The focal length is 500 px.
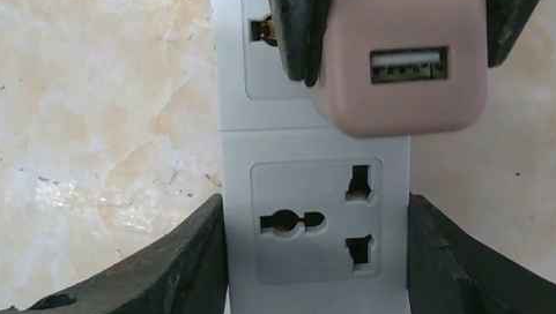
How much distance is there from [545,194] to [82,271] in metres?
0.161

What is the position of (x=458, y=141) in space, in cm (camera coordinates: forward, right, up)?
(16.5, 6.2, 0.5)

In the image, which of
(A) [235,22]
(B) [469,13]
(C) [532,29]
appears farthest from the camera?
(C) [532,29]

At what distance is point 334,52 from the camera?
0.240 ft

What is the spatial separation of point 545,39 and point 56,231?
0.176 meters

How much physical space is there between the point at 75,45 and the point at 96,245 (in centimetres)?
6.6

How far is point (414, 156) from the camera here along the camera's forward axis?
6.55 inches

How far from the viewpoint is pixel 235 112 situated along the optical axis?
121 mm

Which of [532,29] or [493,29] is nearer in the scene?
[493,29]

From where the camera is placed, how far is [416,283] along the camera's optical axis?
125 millimetres

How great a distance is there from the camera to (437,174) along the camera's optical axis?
0.167m

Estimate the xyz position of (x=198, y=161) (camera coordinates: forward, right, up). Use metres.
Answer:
(0.170, -0.026, -0.001)

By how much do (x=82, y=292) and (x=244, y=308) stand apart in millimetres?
59

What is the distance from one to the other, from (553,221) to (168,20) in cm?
14.8

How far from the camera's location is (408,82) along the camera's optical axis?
73 mm

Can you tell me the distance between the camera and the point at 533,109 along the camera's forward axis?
16.2 centimetres

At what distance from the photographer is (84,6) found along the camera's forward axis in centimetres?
16.5

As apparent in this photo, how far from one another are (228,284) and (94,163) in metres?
0.068

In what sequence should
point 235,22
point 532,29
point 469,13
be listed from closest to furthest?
point 469,13 → point 235,22 → point 532,29

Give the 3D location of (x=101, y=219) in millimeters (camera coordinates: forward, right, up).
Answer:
(175, -58, -21)

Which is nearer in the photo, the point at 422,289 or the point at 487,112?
the point at 422,289

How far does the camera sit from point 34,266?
0.585ft
